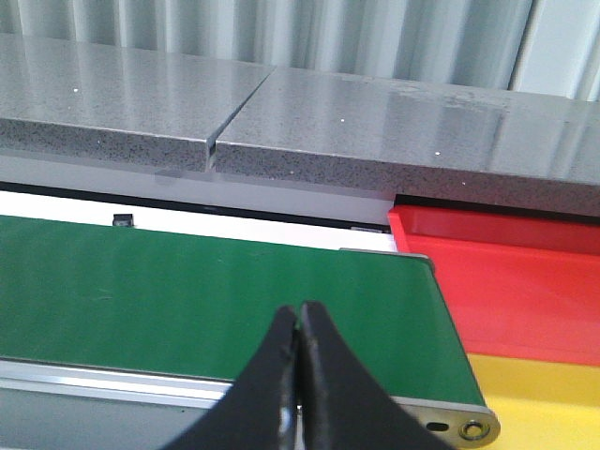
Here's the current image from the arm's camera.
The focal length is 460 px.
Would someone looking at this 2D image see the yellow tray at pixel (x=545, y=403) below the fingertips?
yes
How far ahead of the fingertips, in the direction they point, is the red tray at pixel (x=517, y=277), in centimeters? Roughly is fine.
34 cm
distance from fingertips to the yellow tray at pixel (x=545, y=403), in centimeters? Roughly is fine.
30 cm
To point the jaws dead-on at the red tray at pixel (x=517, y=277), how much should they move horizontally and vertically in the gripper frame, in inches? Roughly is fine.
right by 9 in; down by 7 in
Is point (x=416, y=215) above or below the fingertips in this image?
above
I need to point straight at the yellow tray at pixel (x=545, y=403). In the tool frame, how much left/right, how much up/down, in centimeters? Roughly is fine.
right by 18 cm; down by 18 cm
